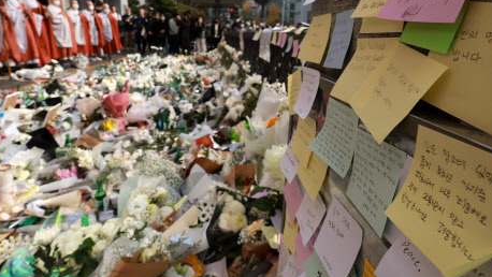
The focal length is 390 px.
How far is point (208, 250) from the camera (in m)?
0.678
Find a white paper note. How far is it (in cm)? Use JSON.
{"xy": [338, 243], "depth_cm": 32.4}
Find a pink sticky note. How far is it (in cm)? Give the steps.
Pixel: (292, 198)
Opposite edges: (291, 223), (293, 178)
Span in the image = √((293 - 291)² + (223 - 178)²) = 45 px
True span ≈ 5.4 cm
Distance from the camera = focal length · true span / span in the image = 390 · 5.4 / 45 = 46.8 cm
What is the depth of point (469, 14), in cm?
21.4
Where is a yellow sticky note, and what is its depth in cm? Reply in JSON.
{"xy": [460, 203], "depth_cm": 20.6}
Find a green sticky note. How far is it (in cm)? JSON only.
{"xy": [435, 30], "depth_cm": 23.1}
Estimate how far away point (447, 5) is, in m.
0.220
